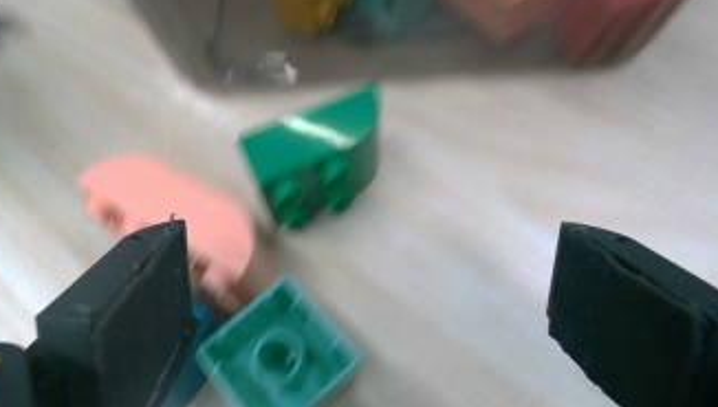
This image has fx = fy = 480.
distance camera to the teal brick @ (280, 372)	13.0 centimetres.
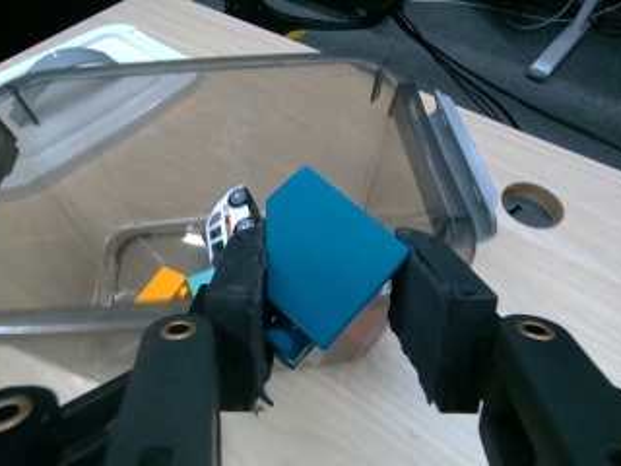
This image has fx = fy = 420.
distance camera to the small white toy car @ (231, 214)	28.4 centimetres.
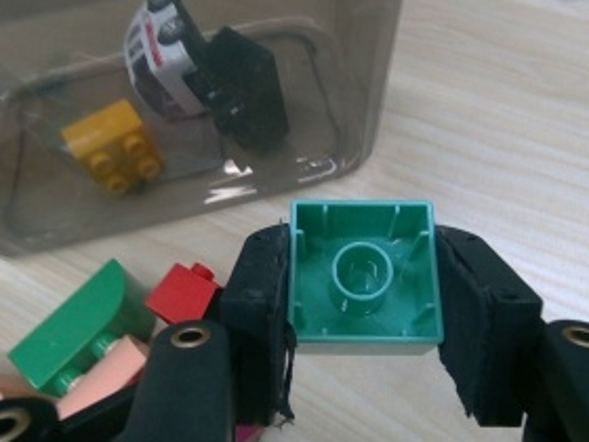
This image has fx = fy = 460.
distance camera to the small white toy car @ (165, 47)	13.0 centimetres.
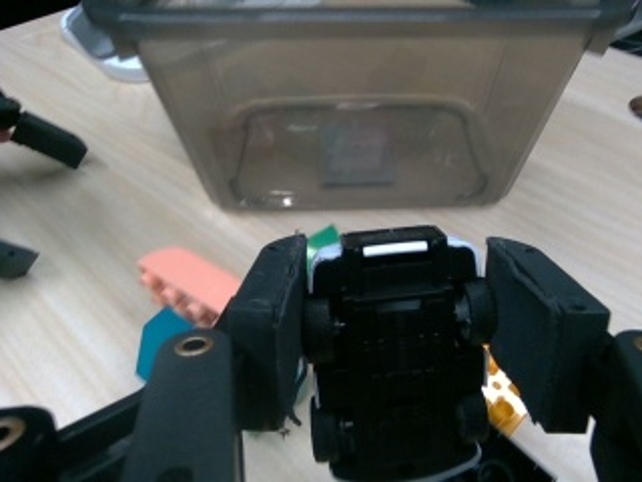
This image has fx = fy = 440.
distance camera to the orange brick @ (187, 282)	21.1 centimetres.
